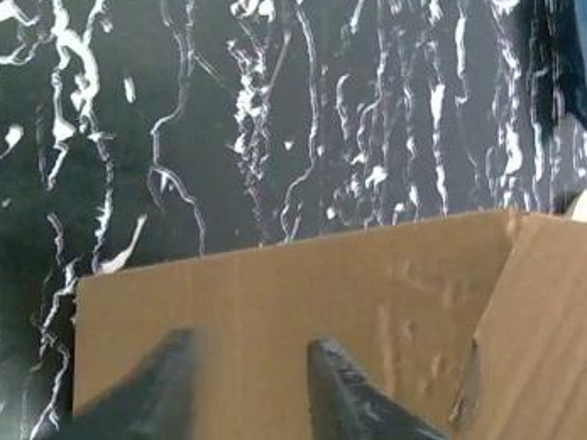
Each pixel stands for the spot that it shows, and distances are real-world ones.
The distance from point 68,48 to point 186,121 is 6.4 cm.
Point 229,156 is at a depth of 32.9 cm.
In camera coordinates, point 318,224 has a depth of 37.4 cm.
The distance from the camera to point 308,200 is 37.0 cm.
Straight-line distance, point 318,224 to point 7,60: 18.7 cm.
